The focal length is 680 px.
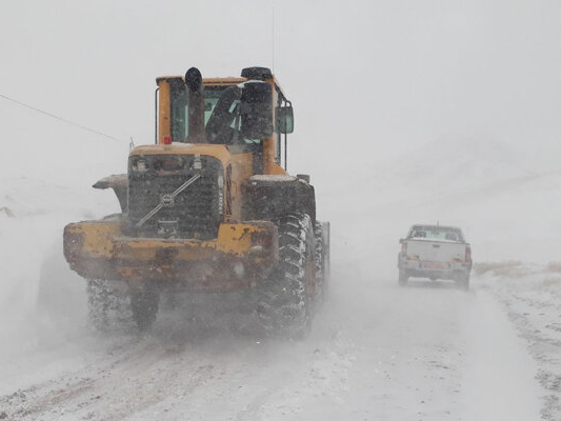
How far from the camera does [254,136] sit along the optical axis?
24.6ft

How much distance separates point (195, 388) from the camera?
5333mm

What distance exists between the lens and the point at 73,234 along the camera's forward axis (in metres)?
6.55

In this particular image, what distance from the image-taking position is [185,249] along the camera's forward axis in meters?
6.28

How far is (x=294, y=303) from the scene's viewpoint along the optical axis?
22.5 ft

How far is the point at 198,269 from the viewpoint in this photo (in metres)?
6.35

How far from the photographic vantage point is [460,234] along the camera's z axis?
1845 cm

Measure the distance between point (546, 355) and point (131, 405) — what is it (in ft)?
14.7

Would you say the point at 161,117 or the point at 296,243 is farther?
the point at 161,117

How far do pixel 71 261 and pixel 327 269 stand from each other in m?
6.84

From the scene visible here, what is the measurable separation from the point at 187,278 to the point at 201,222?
1.91ft

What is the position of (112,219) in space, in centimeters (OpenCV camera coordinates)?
(-174, 9, 697)

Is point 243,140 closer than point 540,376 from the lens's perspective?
No

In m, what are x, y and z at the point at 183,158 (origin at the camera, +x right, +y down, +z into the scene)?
(-0.95, -0.51, 6.63)

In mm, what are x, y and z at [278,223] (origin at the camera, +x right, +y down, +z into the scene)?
(-23, 143, 7360)

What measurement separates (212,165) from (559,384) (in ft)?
11.9

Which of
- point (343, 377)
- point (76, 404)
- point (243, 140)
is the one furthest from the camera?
point (243, 140)

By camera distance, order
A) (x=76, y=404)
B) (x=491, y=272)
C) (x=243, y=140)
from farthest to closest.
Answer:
1. (x=491, y=272)
2. (x=243, y=140)
3. (x=76, y=404)

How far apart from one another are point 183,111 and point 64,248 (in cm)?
265

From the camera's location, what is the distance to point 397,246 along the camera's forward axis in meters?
42.1

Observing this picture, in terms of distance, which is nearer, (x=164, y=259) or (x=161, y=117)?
(x=164, y=259)

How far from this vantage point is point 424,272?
685 inches

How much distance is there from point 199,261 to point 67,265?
11.6ft
